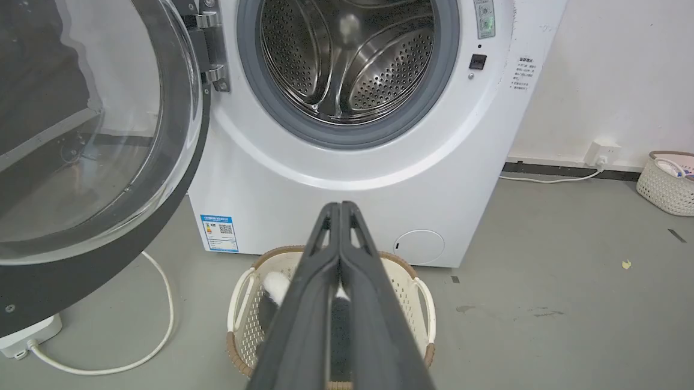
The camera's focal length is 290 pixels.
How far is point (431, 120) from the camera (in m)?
0.510
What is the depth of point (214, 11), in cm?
42.6
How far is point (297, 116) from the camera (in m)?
0.532
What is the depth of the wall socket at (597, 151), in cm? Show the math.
True size ~ 11.3 cm
Edges: (588, 147), (615, 161)
Size in the image = sqrt((615 - 588)**2 + (161 - 147)**2) = 30 px
Depth = focal length * true size / size in the image = 290 * 11.3 / 30 = 109.2 cm
